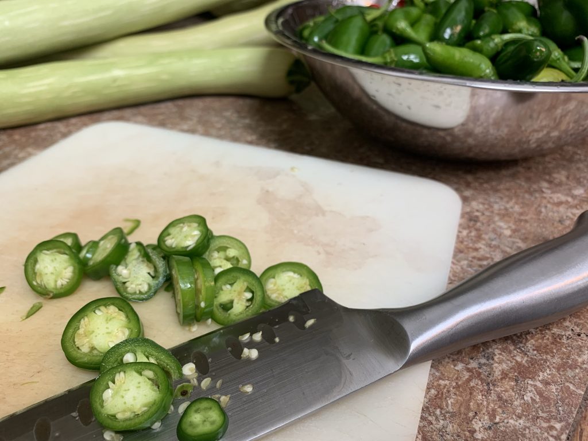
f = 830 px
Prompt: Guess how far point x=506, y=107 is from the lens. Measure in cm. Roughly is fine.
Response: about 43 cm

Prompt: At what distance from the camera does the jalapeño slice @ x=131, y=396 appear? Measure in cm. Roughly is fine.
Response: about 31 cm

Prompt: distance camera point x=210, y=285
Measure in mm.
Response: about 359 mm

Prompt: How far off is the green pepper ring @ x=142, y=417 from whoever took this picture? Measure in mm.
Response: about 302 mm

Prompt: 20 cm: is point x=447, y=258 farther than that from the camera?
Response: yes

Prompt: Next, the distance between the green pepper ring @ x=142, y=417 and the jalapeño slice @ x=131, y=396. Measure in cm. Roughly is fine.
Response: about 1 cm

